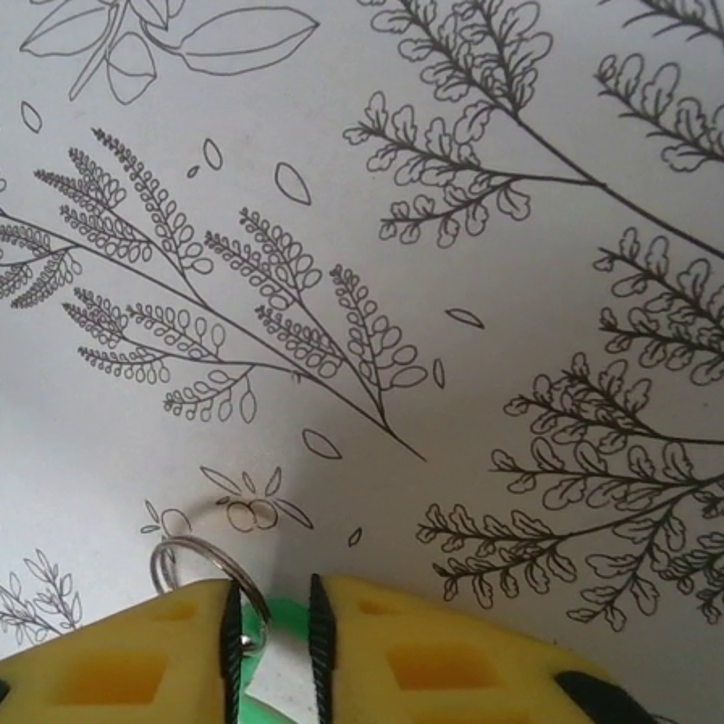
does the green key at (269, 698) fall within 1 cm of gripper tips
No
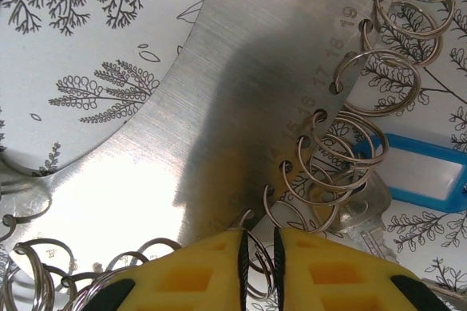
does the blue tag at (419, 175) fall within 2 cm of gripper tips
No
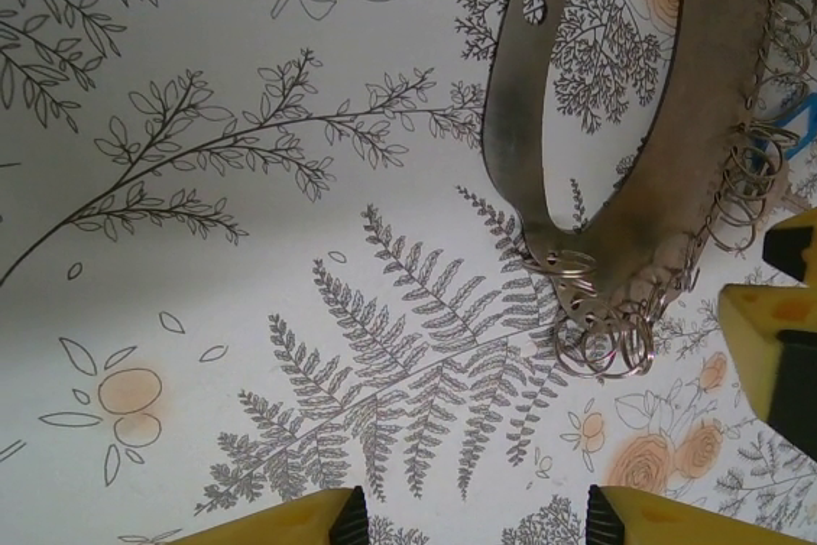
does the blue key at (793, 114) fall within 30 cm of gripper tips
Yes
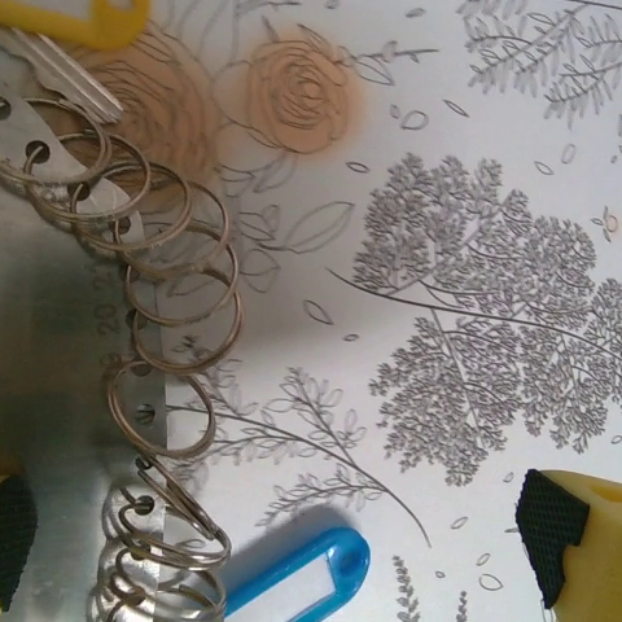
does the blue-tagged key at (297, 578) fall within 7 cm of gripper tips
Yes
